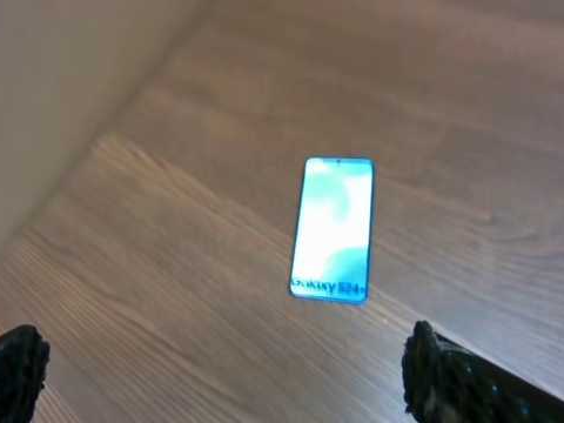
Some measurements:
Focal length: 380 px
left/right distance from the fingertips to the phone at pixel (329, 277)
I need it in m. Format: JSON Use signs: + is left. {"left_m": -0.10}
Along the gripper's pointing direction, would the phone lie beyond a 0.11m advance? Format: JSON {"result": true}
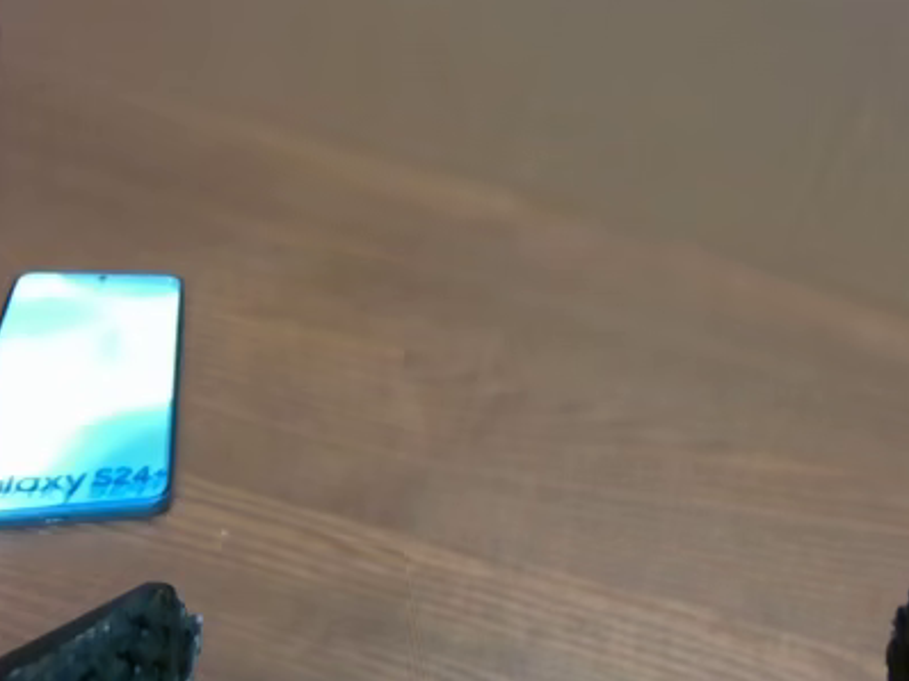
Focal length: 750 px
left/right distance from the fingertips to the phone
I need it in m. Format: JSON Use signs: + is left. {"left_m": 0.19}
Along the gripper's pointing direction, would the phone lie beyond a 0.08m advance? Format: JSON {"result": true}
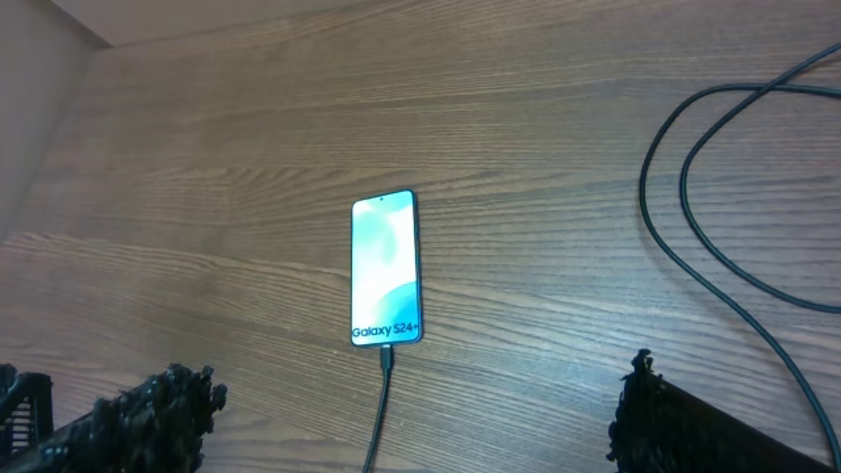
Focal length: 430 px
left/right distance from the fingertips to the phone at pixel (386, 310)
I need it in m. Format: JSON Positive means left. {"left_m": 0.03}
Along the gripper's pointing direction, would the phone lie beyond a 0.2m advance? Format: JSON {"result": true}
